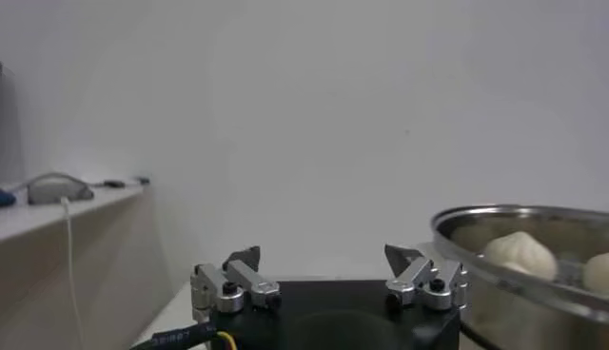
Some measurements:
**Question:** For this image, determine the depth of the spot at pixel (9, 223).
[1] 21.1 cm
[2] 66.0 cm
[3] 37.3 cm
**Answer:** 3

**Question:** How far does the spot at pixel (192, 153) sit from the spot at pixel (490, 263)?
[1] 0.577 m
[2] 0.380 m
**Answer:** 1

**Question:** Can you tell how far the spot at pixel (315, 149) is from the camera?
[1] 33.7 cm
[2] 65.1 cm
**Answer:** 2

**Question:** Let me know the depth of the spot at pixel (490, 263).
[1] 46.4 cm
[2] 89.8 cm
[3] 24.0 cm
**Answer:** 3

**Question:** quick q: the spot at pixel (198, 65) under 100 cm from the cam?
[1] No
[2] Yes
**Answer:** 2

